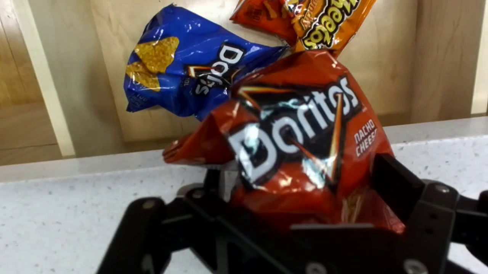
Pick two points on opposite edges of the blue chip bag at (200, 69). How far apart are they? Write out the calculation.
True size: about 9.7 cm
Endpoints: (183, 116), (218, 25)
Size in the image = sqrt((218 - 183)^2 + (116 - 25)^2) = 97 px
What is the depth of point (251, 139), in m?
0.108
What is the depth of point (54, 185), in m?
0.188
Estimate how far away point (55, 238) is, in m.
0.201
